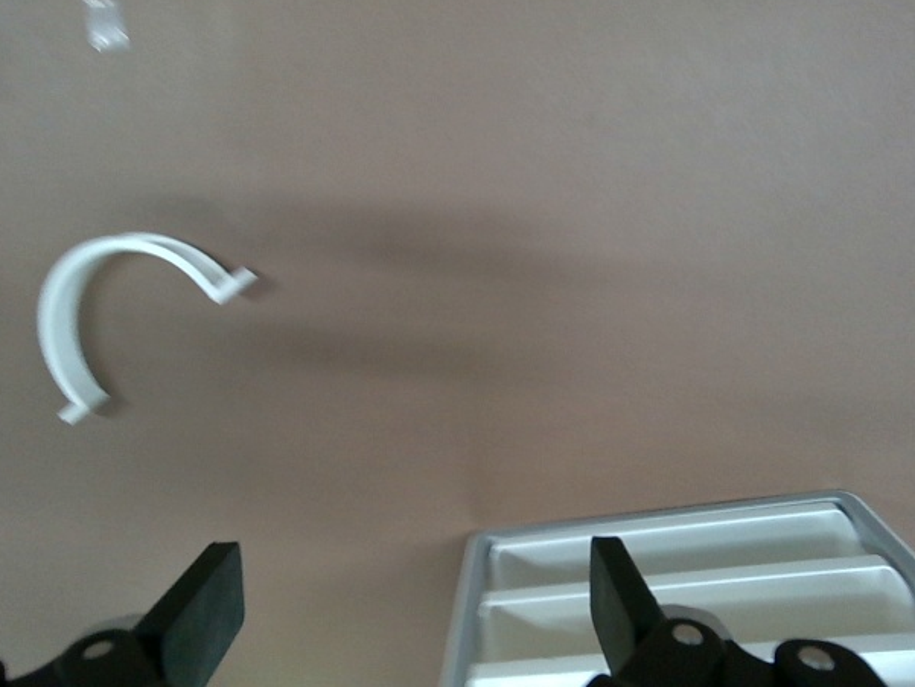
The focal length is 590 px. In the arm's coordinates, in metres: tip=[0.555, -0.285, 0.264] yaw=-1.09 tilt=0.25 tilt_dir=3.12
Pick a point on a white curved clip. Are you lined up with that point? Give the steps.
White curved clip: pixel (64, 284)
Spot straight below the gripper: (487, 302)
Gap right in the image ≈ -0.311 m
Gap up in the image ≈ 0.014 m
Image right, in the arm's axes = (cos(yaw), sin(yaw)) = (cos(-1.09), sin(-1.09)) = (0.462, -0.887)
Image up, in the arm's axes = (-sin(yaw), cos(yaw)) = (0.887, 0.462)
Move = gap right × image right + gap up × image up = -0.311 × (0.462, -0.887) + 0.014 × (0.887, 0.462) = (-0.131, 0.282) m
Target = tip + move = (0.555, -0.285) + (-0.131, 0.282) = (0.424, -0.003) m
Distance to move = √((-0.131)² + 0.282²) = 0.311 m
Lined up (within 0.02 m)? 0.311 ≥ 0.02, so no
